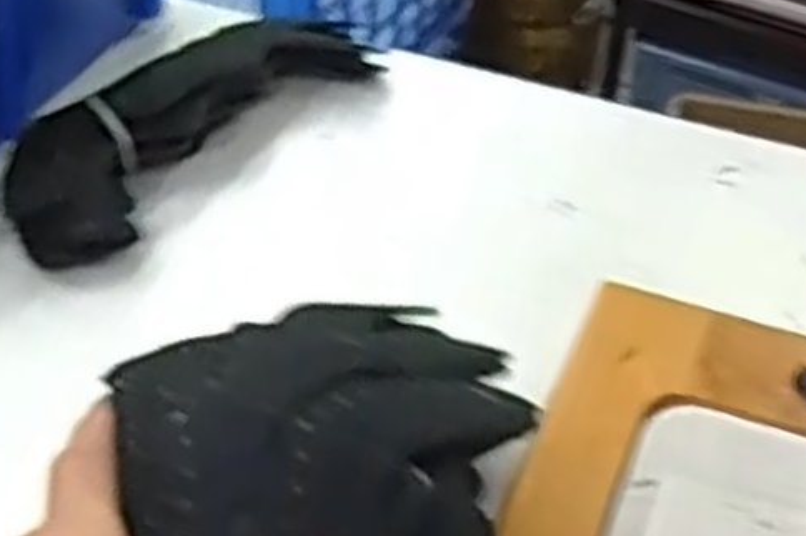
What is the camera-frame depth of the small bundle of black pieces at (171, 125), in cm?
61.8
